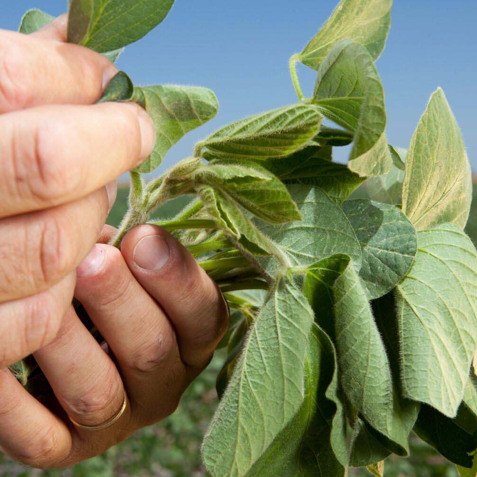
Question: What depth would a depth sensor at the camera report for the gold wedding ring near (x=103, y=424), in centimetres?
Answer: 28.3

